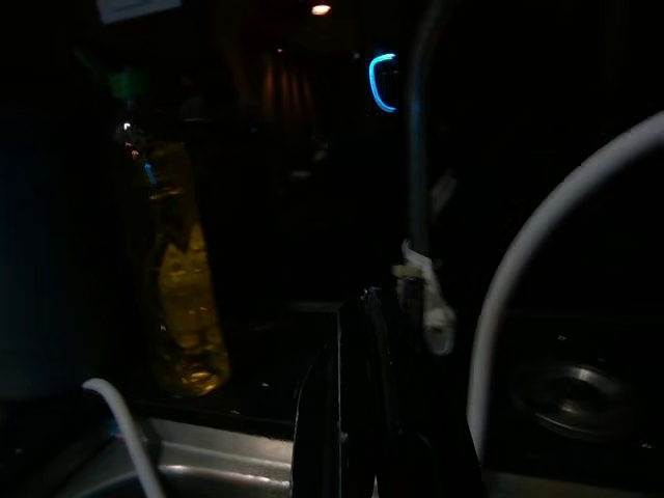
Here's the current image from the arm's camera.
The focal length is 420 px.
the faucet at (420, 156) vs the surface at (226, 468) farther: the surface at (226, 468)
